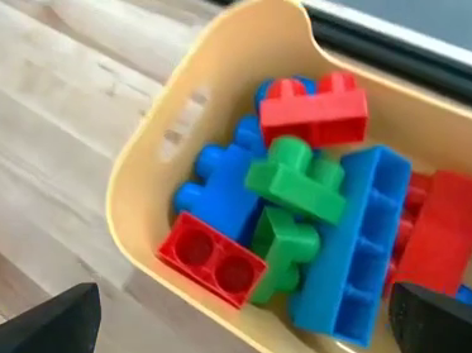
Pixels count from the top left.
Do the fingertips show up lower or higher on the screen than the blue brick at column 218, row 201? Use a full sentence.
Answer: The fingertips are lower in the frame.
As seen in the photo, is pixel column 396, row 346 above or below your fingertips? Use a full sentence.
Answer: Pixel column 396, row 346 appears below the fingertips in the photo.
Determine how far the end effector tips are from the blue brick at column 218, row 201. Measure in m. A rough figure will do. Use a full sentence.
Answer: The gap from the gripper tips to the blue brick at column 218, row 201 is around 0.17 metres.
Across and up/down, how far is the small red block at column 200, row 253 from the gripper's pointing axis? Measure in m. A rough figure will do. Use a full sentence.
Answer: To line the gripper up with the small red block at column 200, row 253 in its own frame, it should move 0.02 metres left and 0.05 metres down.
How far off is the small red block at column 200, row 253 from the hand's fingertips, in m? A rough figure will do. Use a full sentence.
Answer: The small red block at column 200, row 253 is located 0.16 metres from the end effector's fingertips.
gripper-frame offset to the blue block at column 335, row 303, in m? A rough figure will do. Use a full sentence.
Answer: Reaching the blue block at column 335, row 303 means the fingers travel 0.07 metres right, 0.07 metres down and 0.12 metres forward.
